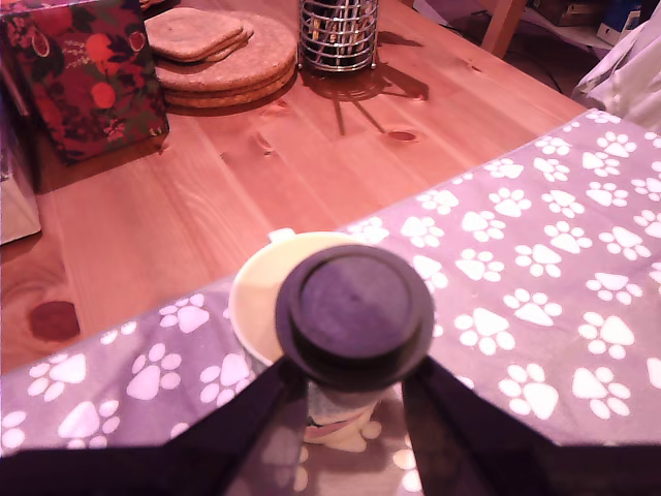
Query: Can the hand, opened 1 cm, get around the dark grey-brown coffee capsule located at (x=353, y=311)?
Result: no
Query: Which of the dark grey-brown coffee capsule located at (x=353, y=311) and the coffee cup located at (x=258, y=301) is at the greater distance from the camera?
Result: the coffee cup
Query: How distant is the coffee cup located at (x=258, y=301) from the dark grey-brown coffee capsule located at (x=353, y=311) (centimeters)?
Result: 13.4 cm
